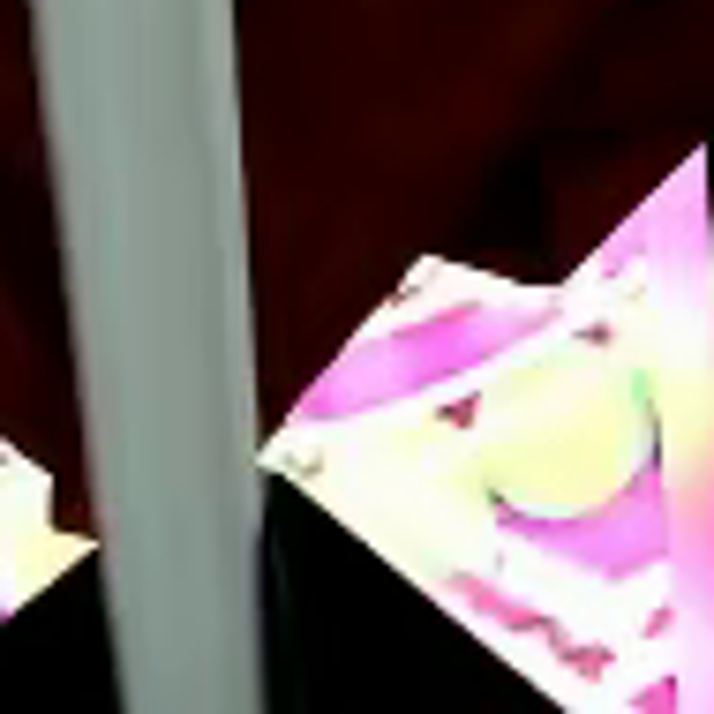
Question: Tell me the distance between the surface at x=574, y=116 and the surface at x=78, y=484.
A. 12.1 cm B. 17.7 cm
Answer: A. 12.1 cm

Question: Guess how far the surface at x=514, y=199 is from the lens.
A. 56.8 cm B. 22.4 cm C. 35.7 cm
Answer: C. 35.7 cm

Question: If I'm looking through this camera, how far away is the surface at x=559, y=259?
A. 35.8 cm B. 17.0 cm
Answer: A. 35.8 cm

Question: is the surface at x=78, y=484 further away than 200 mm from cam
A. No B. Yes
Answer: B. Yes

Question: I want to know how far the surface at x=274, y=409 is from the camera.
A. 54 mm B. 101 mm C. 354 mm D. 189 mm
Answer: C. 354 mm

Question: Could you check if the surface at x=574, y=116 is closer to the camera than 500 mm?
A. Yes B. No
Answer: A. Yes

